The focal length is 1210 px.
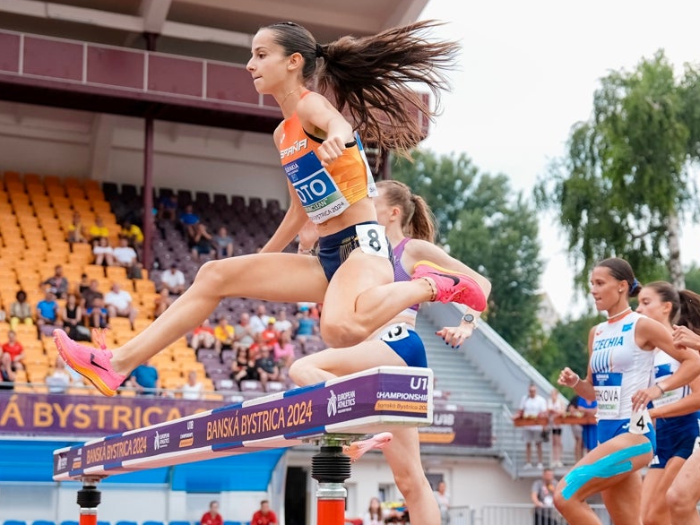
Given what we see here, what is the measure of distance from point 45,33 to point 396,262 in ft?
80.1

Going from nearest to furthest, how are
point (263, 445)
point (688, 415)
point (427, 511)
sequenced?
point (263, 445) → point (427, 511) → point (688, 415)

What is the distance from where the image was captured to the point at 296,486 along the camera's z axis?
25878 mm

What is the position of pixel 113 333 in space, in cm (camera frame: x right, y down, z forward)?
(-438, 132, 2262)

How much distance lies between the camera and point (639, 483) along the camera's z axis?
7.96 m

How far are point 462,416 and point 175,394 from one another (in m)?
6.67

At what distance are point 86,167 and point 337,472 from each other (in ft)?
88.4

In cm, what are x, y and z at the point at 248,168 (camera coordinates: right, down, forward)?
(-270, -250, 3263)

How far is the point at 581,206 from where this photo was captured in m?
37.3

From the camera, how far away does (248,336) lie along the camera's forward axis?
2417cm

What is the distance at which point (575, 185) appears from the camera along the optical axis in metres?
37.0

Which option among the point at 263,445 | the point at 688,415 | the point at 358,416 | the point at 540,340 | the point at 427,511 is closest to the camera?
the point at 358,416

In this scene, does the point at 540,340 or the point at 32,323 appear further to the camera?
the point at 540,340

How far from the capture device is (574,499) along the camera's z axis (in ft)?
25.9

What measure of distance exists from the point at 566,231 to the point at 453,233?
32.7m

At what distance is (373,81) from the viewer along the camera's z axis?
624 cm

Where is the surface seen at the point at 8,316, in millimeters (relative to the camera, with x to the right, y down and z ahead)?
(-6344, 1014, 22789)

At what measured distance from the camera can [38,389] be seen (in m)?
20.1

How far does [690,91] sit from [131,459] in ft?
107

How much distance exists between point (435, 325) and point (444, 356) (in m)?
2.37

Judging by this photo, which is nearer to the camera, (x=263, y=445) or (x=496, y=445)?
(x=263, y=445)

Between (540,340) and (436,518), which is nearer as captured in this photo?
(436,518)

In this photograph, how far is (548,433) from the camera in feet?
82.1
